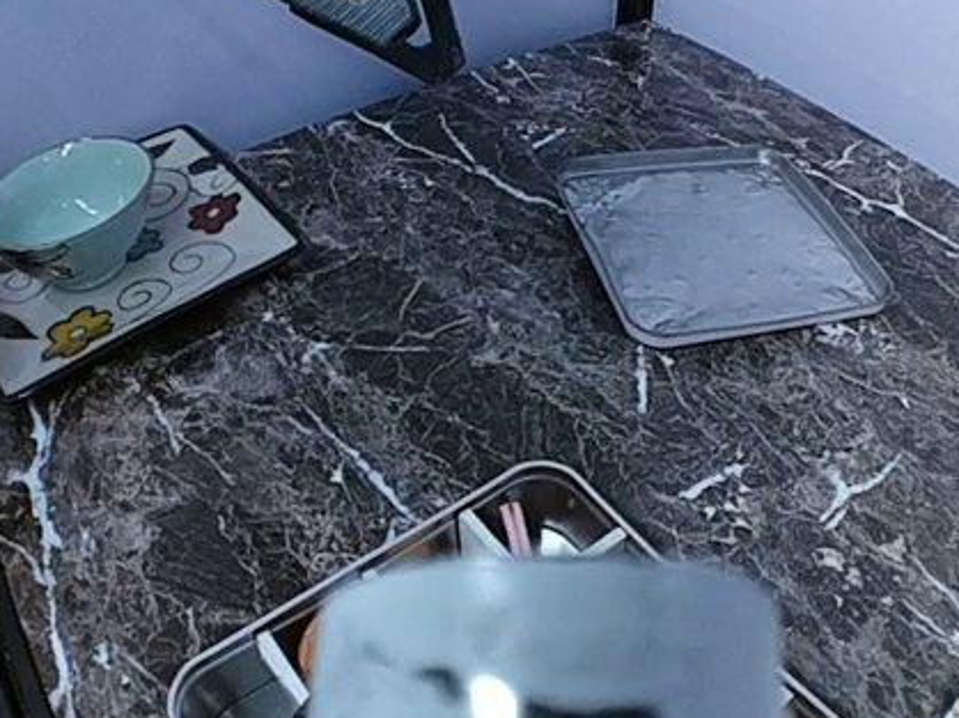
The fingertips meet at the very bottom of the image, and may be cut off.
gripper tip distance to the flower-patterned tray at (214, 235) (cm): 45
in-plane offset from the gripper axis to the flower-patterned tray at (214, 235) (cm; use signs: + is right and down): -20, 8
